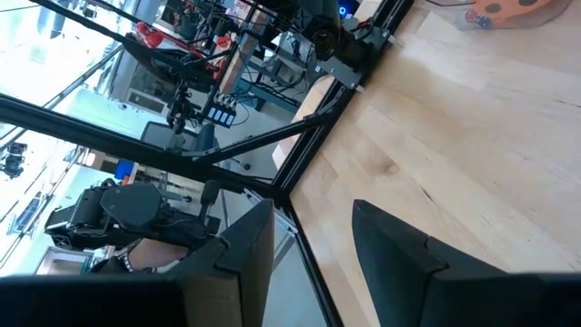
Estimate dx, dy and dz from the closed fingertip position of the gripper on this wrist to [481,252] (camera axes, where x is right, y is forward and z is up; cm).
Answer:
(19.8, 20.7, -7.9)

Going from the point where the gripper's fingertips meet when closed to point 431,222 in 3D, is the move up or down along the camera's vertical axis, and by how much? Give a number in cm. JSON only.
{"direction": "down", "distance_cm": 5.8}

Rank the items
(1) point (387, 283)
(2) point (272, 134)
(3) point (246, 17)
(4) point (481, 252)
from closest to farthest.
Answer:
1. (1) point (387, 283)
2. (4) point (481, 252)
3. (2) point (272, 134)
4. (3) point (246, 17)

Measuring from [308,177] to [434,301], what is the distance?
60.0 centimetres

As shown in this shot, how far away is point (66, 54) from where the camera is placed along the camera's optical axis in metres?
4.32

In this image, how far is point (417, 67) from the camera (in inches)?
19.05

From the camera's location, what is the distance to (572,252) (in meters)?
0.26

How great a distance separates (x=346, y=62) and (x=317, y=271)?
1.336ft

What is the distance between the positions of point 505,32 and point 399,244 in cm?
43.4

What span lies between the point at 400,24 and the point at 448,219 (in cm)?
38.1

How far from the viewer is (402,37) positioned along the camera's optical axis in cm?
53.6

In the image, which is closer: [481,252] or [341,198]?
[481,252]

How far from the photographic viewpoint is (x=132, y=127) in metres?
4.39

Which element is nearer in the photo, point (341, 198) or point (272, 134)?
point (341, 198)

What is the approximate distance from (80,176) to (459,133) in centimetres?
557.0

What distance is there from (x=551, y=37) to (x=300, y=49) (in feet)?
8.07

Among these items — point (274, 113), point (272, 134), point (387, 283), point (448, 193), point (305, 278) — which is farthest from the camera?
point (274, 113)

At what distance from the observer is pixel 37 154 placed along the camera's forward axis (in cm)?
441.2

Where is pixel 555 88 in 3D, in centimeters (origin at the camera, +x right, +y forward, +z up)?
(27.9, 30.6, 7.7)

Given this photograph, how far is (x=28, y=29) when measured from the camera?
405.9 cm

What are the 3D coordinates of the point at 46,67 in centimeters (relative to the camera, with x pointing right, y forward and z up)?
(-344.5, 415.1, 134.5)

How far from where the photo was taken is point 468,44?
412 millimetres

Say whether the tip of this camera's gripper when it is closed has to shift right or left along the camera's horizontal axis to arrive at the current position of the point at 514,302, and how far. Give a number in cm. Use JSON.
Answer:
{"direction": "right", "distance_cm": 2.0}

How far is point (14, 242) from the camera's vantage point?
13.481 ft

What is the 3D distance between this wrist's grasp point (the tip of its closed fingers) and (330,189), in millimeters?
475

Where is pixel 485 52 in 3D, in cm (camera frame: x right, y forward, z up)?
(26.0, 38.7, 14.6)
